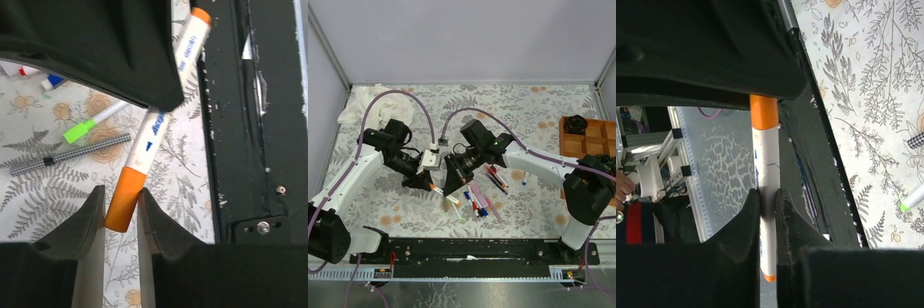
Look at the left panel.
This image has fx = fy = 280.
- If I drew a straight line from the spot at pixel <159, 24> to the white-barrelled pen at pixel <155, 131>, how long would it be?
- Roughly 0.049 m
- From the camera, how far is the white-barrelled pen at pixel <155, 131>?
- Roughly 0.138 m
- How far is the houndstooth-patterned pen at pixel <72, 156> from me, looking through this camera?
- Roughly 0.280 m
